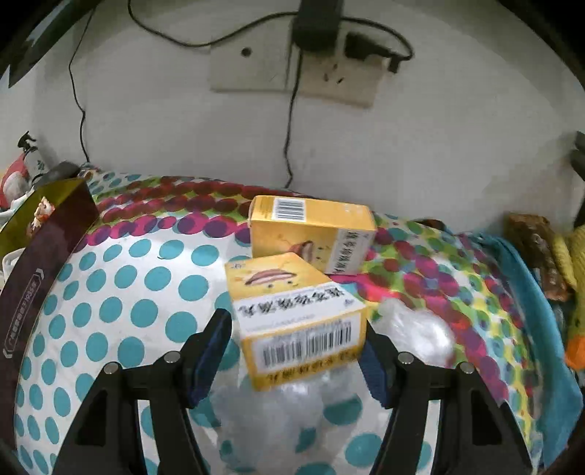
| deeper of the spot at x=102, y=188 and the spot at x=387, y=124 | spot at x=102, y=188 |
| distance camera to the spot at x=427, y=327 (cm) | 11.7 |
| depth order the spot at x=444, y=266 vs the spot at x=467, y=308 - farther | spot at x=444, y=266 |
